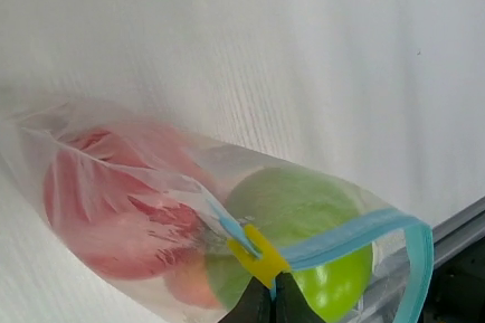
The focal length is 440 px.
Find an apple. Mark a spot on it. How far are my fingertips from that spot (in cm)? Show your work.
Where the fingertips would meet: pixel (276, 282), depth ~ 14.9 cm
Apple: pixel (120, 221), depth ~ 20.4 cm
Ahead = object depth - fingertip depth = 20.4 - 14.9 = 5.5 cm
Right of the fingertips ~ -7.4 cm
Down from the fingertips ~ -2.1 cm
Total distance = sqrt(ahead**2 + right**2 + down**2) = sqrt(5.5**2 + (-7.4)**2 + (-2.1)**2) = 9.5 cm
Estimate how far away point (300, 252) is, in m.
0.165
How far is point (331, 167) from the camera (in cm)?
37.5
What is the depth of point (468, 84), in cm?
45.6
